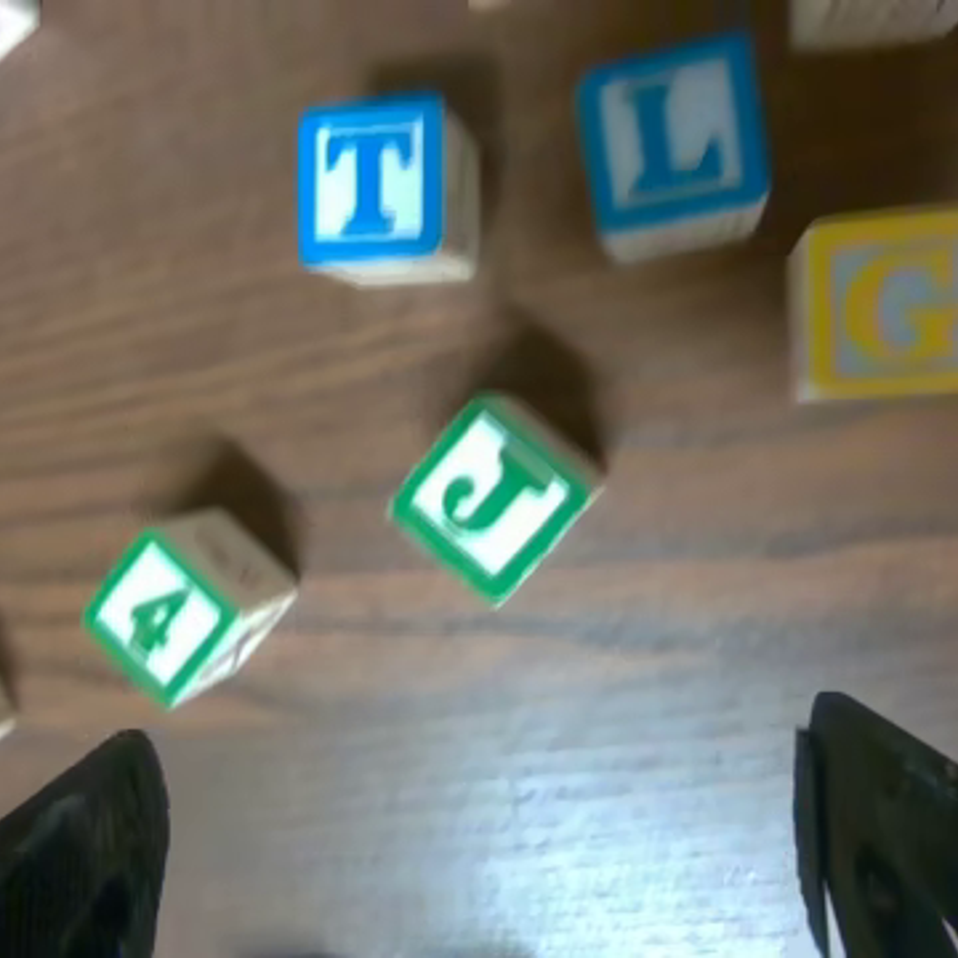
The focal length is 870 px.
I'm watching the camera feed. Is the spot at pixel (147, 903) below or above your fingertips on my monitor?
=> below
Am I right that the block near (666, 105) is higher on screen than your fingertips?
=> yes
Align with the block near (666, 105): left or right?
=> right
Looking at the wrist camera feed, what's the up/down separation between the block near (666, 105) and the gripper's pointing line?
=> up 6.7 centimeters
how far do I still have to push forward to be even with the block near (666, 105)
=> 9.5 centimeters
